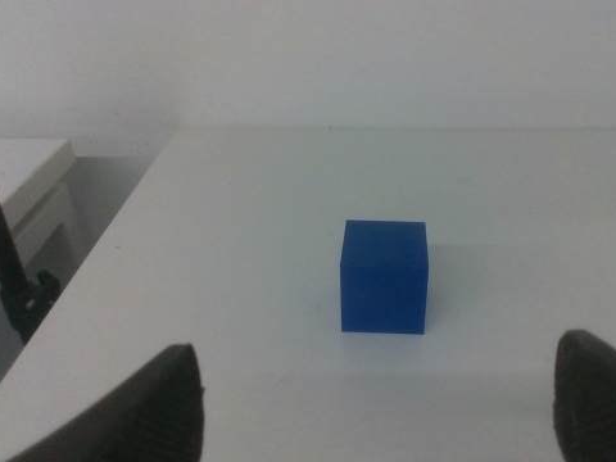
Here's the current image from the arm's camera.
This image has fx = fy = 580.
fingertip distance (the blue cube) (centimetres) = 22.4
